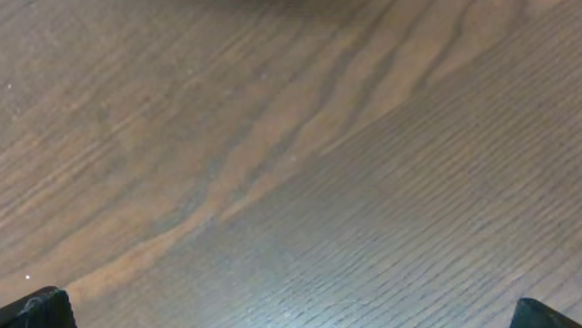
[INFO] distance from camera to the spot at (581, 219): 27cm
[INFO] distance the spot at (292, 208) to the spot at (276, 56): 10cm
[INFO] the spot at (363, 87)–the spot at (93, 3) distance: 19cm
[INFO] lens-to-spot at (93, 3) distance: 30cm
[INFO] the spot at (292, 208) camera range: 29cm
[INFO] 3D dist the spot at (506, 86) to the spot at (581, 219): 9cm
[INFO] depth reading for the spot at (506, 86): 27cm
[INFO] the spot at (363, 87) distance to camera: 28cm
